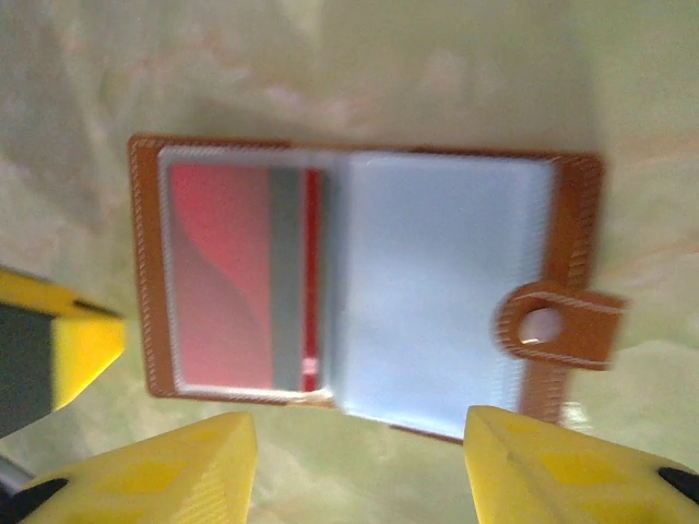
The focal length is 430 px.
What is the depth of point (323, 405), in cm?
16.9
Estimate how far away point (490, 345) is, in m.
0.138
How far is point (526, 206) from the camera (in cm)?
12.6
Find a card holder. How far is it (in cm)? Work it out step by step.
Location: (343, 277)
Opposite edges: (139, 280), (622, 301)
Apparent size = √((622 − 139)² + (301 − 280)²) = 483 px
Physical size ≈ 16.0 cm
Depth = focal length × physical size ÷ apparent size = 430 × 16.0 ÷ 483 = 14.2 cm
